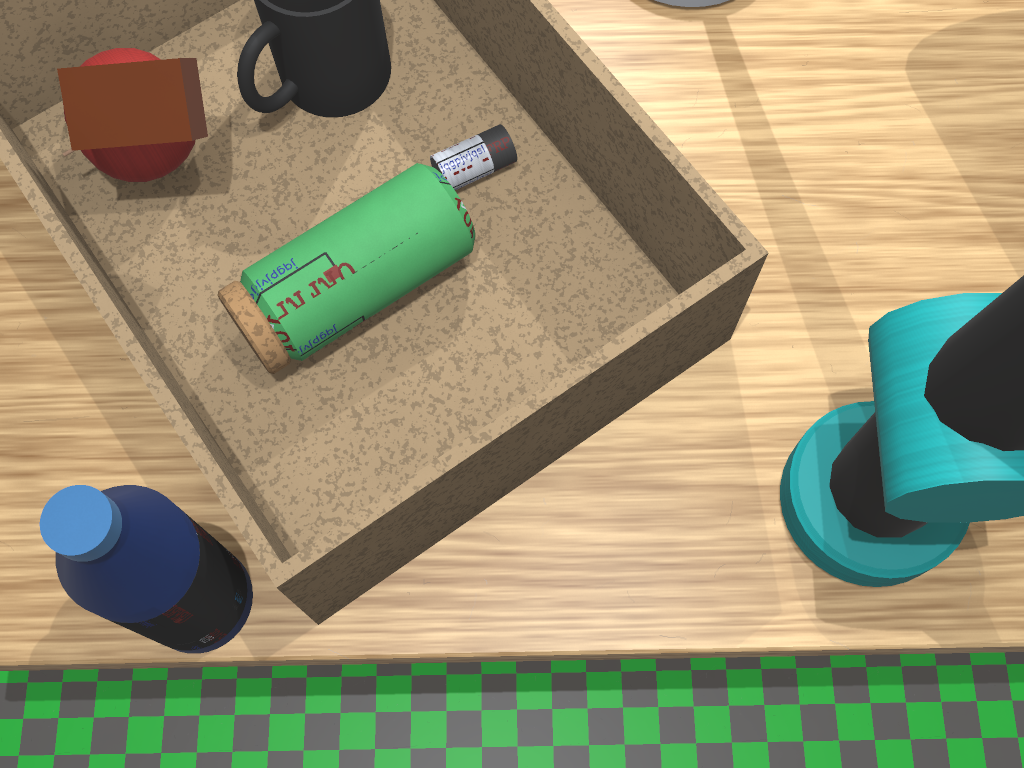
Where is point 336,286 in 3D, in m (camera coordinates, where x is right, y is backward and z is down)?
(-0.100, -0.672, -0.056)

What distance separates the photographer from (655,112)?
0.779 m

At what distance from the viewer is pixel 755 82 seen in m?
0.786

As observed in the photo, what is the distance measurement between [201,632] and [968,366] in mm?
399

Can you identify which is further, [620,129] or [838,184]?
[838,184]

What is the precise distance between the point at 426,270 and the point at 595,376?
15.0cm

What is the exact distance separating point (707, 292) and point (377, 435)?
220mm

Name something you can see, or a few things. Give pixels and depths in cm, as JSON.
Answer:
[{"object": "mug", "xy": [319, 55], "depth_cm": 71.3}, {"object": "block", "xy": [133, 103], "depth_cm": 65.6}]

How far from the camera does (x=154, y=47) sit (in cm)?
79.6

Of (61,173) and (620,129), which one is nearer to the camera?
(620,129)

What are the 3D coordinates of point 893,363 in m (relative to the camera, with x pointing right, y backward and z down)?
(0.170, -0.525, -0.009)

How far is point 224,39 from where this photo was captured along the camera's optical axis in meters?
0.798

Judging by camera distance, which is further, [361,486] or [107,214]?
[107,214]

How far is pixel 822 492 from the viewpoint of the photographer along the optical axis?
654mm

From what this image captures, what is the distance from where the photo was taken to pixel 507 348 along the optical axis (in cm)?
72.0

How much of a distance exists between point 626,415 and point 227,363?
0.804ft

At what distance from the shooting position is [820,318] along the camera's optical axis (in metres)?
0.728

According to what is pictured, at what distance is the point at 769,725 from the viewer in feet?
4.514
